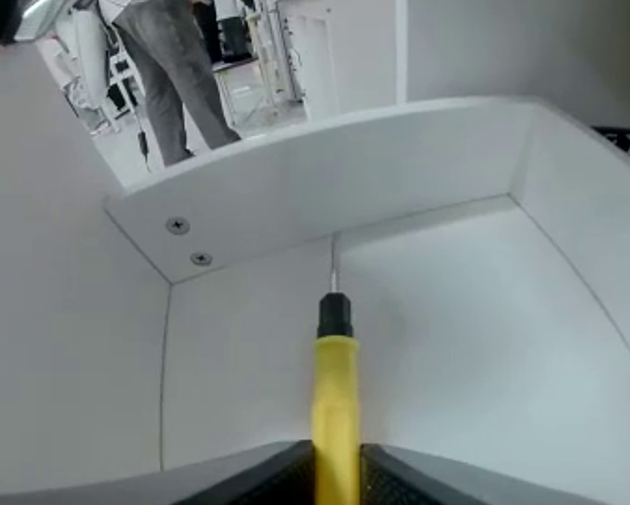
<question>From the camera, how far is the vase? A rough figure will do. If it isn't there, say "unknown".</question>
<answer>unknown</answer>
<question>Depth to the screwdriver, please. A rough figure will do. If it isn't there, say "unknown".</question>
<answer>Its depth is about 0.09 meters.</answer>
